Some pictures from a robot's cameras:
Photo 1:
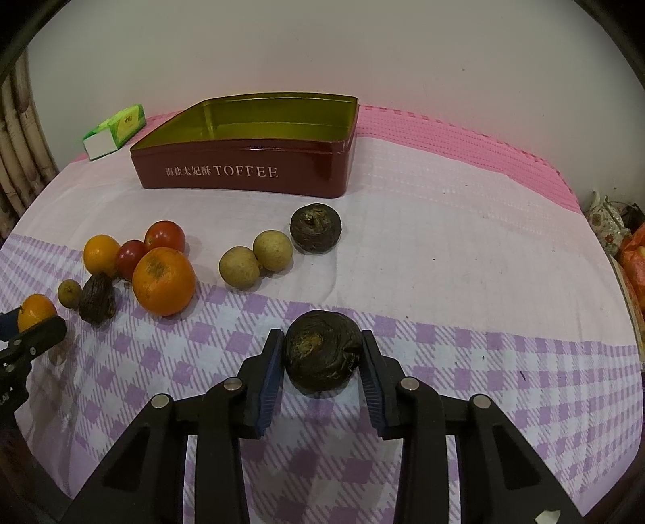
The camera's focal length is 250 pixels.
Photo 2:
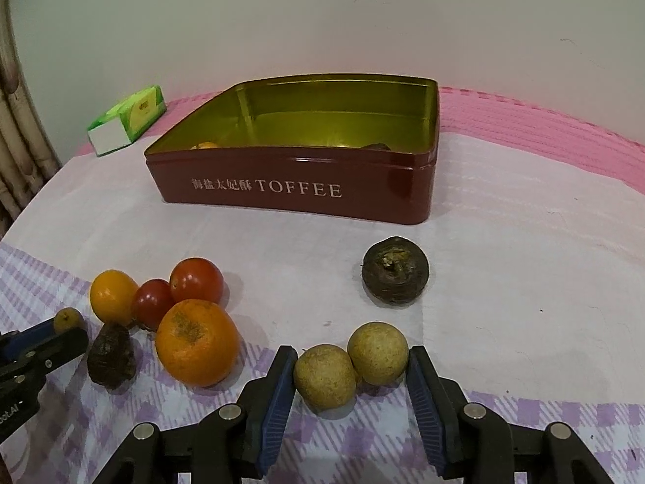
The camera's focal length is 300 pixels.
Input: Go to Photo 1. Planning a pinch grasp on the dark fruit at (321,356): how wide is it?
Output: about 1.3 in
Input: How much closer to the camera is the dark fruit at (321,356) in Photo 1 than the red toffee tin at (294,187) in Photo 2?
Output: 3.5 in
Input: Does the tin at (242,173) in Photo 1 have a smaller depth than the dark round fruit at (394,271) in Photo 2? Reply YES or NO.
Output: NO
